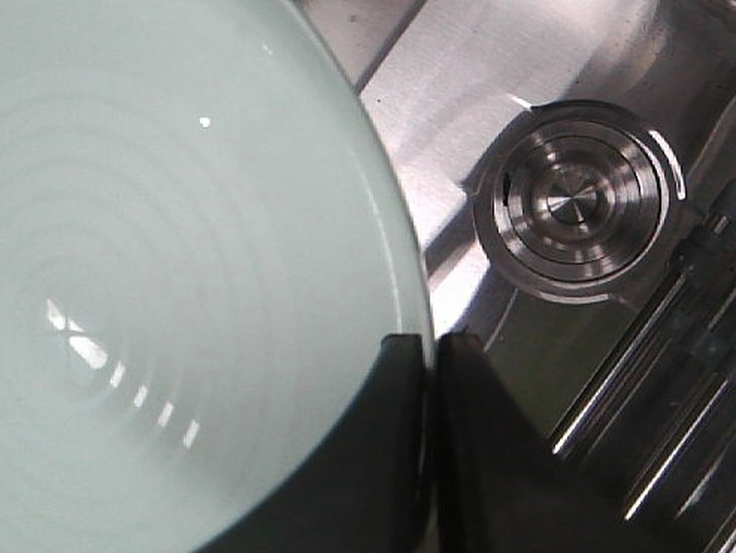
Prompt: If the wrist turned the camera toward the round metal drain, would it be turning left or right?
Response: Right.

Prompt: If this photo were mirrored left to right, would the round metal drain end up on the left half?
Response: Yes.

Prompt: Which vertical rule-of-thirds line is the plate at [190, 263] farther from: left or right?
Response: Right.

